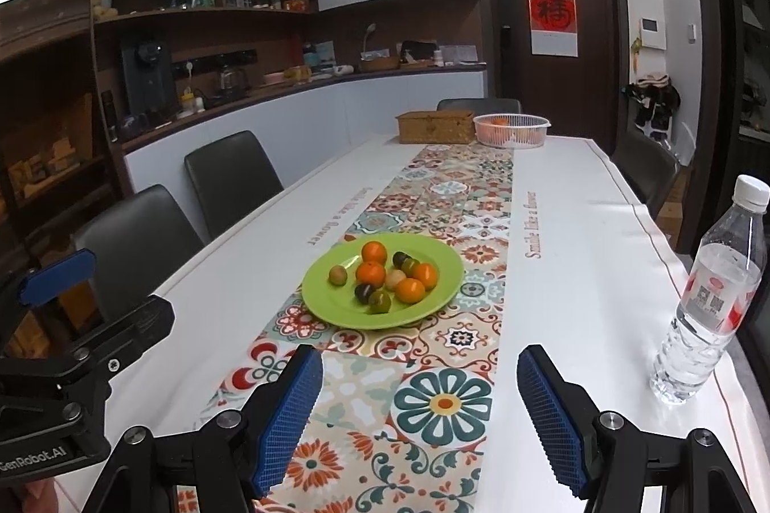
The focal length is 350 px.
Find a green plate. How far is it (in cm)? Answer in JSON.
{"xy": [334, 304], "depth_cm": 43.6}
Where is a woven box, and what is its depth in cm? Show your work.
Pixel: (419, 127)
Opposite edges: (398, 126), (474, 126)
Apparent size = 474 - 398 = 76 px
Real size ≈ 26.1 cm
Distance from the camera = focal length · real size / apparent size = 350 · 26.1 / 76 = 120.2 cm
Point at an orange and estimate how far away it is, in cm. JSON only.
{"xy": [409, 292], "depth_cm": 42.7}
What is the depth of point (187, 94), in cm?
128.4
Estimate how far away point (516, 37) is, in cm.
204.4
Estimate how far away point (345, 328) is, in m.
0.413
